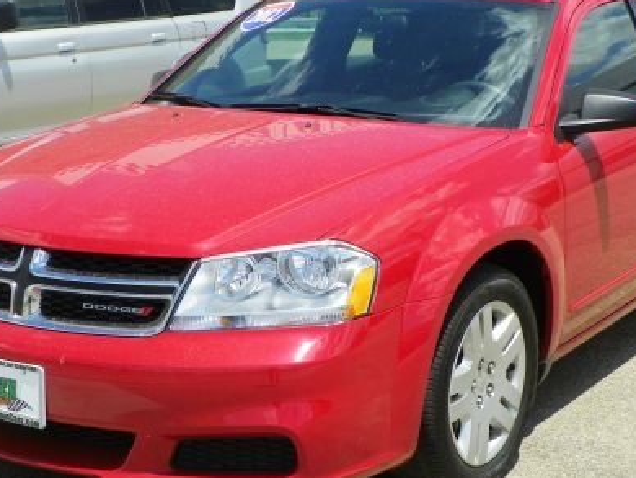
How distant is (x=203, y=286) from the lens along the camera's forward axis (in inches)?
124

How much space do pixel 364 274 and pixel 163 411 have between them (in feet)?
2.06

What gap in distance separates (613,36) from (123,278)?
2443mm

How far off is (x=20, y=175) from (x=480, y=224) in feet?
4.70

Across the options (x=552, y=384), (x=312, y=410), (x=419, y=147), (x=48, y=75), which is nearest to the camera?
(x=312, y=410)

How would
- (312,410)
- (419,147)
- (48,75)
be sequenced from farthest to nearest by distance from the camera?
(48,75) > (419,147) > (312,410)

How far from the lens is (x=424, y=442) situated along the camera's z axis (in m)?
3.44

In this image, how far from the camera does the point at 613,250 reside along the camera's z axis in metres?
4.40

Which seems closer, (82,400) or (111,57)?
(82,400)

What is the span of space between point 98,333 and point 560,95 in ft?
6.19

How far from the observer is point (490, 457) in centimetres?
374

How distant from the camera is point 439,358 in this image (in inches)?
134

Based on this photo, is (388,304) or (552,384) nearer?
(388,304)

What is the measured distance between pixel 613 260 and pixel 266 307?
1.77 meters

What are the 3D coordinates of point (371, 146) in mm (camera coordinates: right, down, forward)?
(167, -292, 3797)

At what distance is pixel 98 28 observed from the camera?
8762mm

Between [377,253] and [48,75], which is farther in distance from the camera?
[48,75]

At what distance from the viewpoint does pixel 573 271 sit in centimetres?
410

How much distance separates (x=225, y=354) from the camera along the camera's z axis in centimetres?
308

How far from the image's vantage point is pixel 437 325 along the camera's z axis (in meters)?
3.33

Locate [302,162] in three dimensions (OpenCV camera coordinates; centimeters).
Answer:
(-5, -23, 367)

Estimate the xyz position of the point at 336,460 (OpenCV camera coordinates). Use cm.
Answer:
(5, 59, 319)

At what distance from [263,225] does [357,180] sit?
1.24 feet
